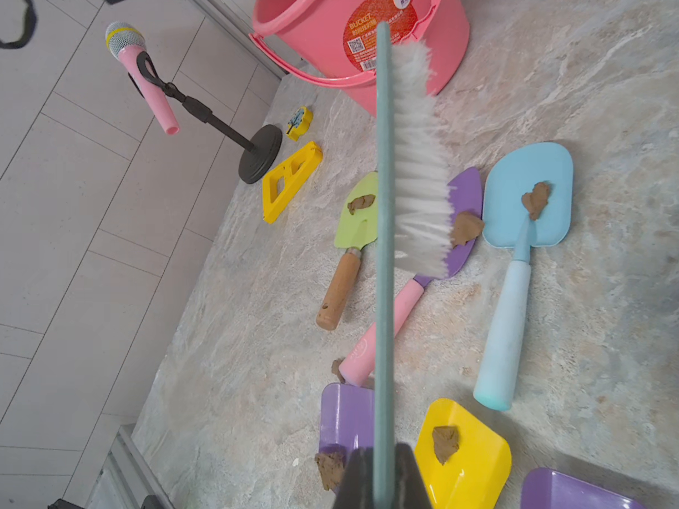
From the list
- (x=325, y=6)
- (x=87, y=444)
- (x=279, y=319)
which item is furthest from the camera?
(x=87, y=444)

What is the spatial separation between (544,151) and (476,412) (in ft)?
0.668

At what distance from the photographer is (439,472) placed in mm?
268

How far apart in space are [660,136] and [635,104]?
3.6 cm

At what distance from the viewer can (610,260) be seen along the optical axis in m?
0.243

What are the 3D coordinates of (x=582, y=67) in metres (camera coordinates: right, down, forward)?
(0.219, -0.157, 0.312)

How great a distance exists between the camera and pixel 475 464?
247 mm

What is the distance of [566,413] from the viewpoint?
23.1 centimetres

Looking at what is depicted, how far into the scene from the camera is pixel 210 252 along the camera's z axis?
759 mm

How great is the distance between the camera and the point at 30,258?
24.95 inches

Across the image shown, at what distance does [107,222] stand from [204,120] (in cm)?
23.2

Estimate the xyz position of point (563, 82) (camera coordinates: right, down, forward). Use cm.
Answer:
(20.7, -14.7, 32.0)

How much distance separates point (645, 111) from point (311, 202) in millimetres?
406

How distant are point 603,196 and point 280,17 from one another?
321mm

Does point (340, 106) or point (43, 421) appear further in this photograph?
point (43, 421)

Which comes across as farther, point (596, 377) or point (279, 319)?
point (279, 319)

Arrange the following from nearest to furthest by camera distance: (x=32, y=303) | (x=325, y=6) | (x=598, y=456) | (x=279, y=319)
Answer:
1. (x=598, y=456)
2. (x=325, y=6)
3. (x=279, y=319)
4. (x=32, y=303)

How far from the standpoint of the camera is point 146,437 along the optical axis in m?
0.645

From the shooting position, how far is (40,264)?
641 mm

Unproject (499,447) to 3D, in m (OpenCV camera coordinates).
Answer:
(0.105, 0.117, 0.235)

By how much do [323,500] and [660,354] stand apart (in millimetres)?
294

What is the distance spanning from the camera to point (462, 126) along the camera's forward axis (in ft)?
1.281

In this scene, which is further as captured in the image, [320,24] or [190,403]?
[190,403]
